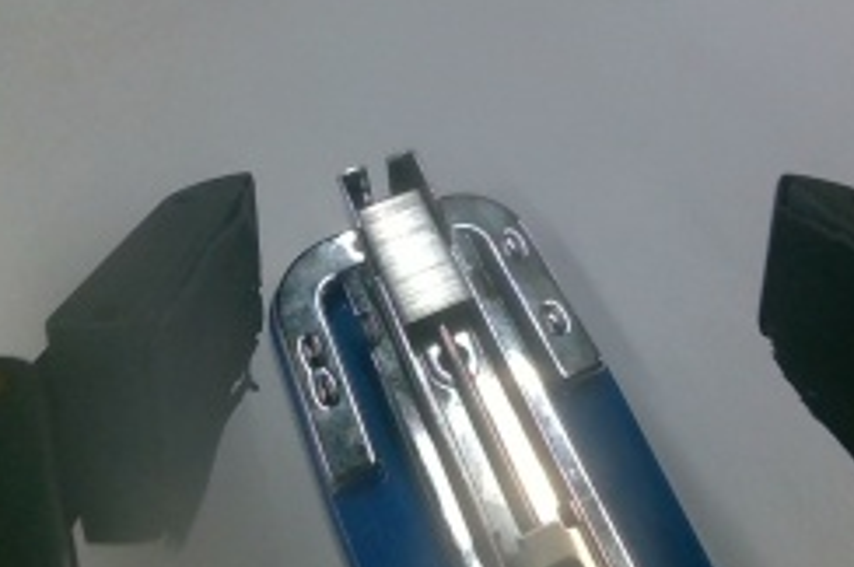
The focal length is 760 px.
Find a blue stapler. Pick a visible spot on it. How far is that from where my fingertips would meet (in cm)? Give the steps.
Where the fingertips would meet: pixel (503, 218), depth ≈ 11.2 cm
Blue stapler: pixel (488, 470), depth ≈ 11.5 cm
Forward = object depth - fingertip depth = 11.5 - 11.2 = 0.3 cm
Right of the fingertips ≈ -0.2 cm
Down from the fingertips ≈ 3.8 cm
Distance = sqrt(forward^2 + right^2 + down^2) = sqrt(0.3^2 + (-0.2)^2 + 3.8^2) = 3.8 cm
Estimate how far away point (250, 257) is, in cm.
9.2
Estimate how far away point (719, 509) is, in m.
0.137
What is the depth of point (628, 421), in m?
0.135
